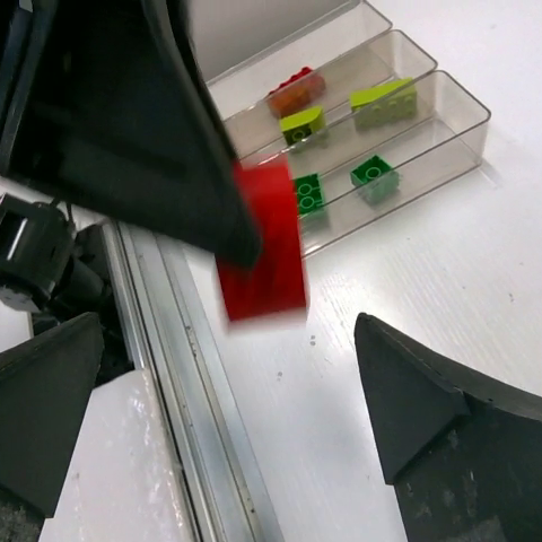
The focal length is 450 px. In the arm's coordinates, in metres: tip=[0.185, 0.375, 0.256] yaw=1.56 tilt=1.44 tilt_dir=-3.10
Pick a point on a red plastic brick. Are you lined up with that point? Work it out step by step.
Red plastic brick: at (270, 288)
Going straight down, the gripper lands at: (340, 447)
Gap right in the image ≈ 0.016 m (measured parallel to the ground, though from here the point appears left of the landing spot)
Gap up in the image ≈ 0.012 m
Image right, in the arm's axes = (cos(yaw), sin(yaw)) = (cos(1.56), sin(1.56)) = (0.011, 1.000)
Image up, in the arm's axes = (-sin(yaw), cos(yaw)) = (-1.000, 0.011)
Move = gap right · image right + gap up · image up = 0.016 · (0.011, 1.000) + 0.012 · (-1.000, 0.011) = (-0.012, 0.016) m
New position = tip + move = (0.185, 0.375) + (-0.012, 0.016) = (0.173, 0.391) m
Length of the move = √((-0.012)² + 0.016²) = 0.02000 m
Lined up (within 0.02 m)? 0.02000 ≥ 0.02, so no
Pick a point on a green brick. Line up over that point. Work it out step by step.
Green brick: at (381, 189)
Going straight down, the gripper lands at: (340, 447)
Gap right in the image ≈ 0.066 m
Gap up in the image ≈ 0.205 m
Image right, in the arm's axes = (cos(yaw), sin(yaw)) = (cos(1.56), sin(1.56)) = (0.011, 1.000)
Image up, in the arm's axes = (-sin(yaw), cos(yaw)) = (-1.000, 0.011)
Move = gap right · image right + gap up · image up = 0.066 · (0.011, 1.000) + 0.205 · (-1.000, 0.011) = (-0.204, 0.068) m
New position = tip + move = (0.185, 0.375) + (-0.204, 0.068) = (-0.019, 0.443) m
Length of the move = √((-0.204)² + 0.068²) = 0.215 m
Lined up before moving (within 0.02 m)? 0.215 ≥ 0.02, so no
